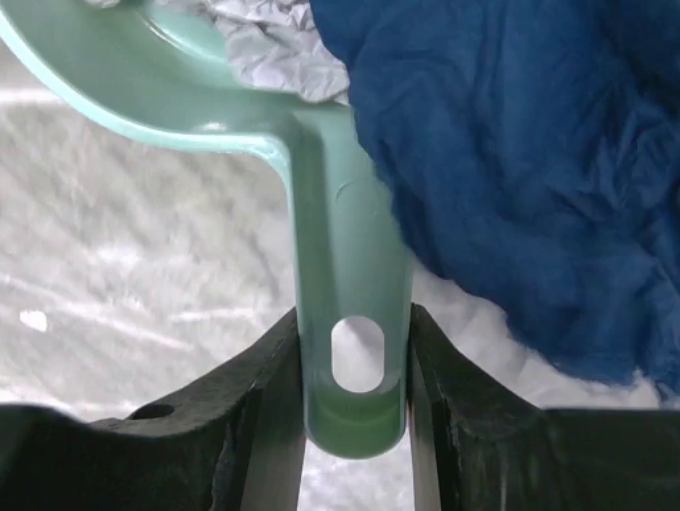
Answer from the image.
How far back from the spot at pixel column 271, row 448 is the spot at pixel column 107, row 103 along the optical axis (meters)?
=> 0.023 metres
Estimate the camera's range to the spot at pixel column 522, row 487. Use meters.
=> 0.036 metres
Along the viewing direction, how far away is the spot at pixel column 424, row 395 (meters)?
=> 0.083 metres
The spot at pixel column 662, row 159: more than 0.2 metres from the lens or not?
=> No
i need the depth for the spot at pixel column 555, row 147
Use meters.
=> 0.095 metres
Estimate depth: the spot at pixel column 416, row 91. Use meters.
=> 0.098 metres
